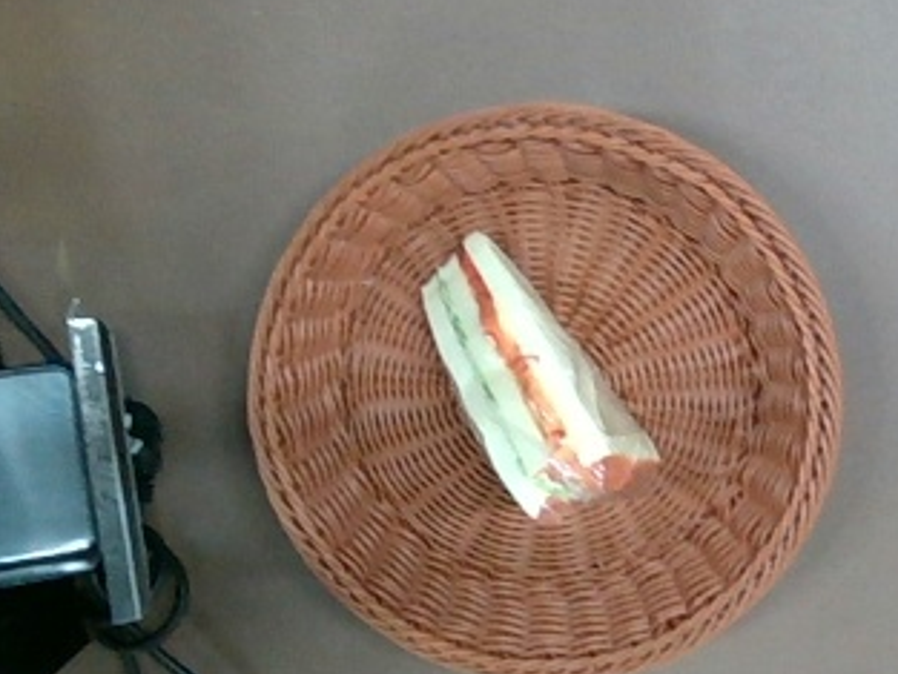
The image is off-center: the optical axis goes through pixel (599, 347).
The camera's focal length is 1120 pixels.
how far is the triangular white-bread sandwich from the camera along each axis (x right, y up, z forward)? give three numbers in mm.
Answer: (-15, -40, 480)
